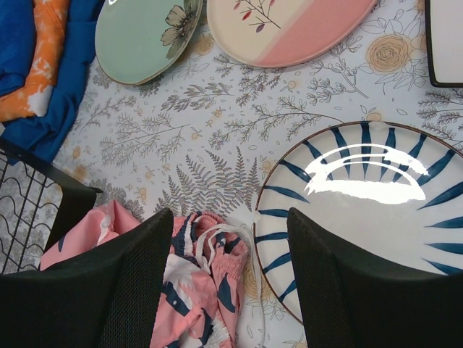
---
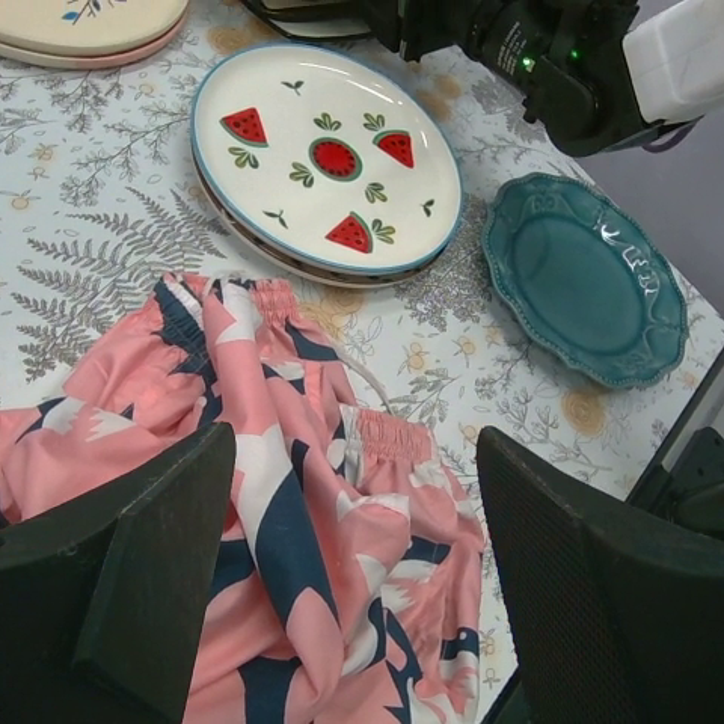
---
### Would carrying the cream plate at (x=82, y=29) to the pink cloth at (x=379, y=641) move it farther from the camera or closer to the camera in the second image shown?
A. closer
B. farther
A

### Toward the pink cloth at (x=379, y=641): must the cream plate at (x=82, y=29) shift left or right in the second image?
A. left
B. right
B

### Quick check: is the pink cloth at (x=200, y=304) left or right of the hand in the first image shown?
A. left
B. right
A

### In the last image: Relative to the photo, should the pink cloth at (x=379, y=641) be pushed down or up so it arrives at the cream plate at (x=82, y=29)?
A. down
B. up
B

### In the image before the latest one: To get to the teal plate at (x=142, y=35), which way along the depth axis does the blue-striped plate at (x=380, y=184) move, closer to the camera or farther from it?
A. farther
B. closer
A

